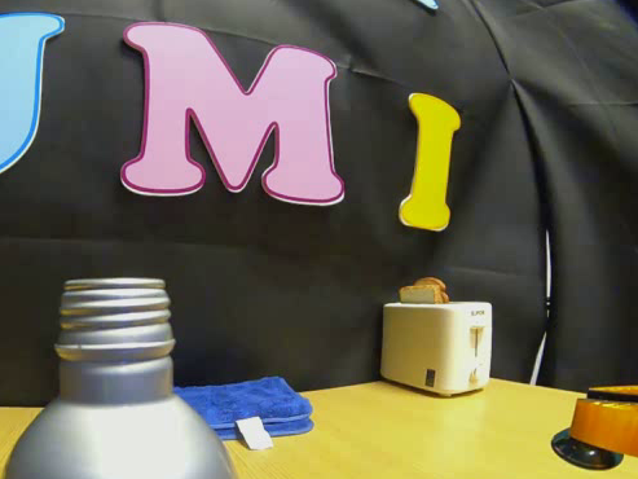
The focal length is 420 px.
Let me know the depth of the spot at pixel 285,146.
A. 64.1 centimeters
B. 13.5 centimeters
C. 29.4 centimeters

A

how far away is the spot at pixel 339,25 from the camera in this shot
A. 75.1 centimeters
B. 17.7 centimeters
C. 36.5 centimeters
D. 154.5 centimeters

A

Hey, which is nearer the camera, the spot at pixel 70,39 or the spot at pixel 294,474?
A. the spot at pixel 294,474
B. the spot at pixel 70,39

A

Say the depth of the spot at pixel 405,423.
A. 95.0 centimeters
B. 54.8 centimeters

B

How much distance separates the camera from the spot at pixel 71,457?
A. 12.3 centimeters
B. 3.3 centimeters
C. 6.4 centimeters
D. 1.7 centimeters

C

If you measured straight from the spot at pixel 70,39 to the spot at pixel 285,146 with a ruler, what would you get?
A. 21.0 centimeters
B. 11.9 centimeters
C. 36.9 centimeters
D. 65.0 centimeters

C

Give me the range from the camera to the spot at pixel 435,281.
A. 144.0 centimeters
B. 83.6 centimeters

B

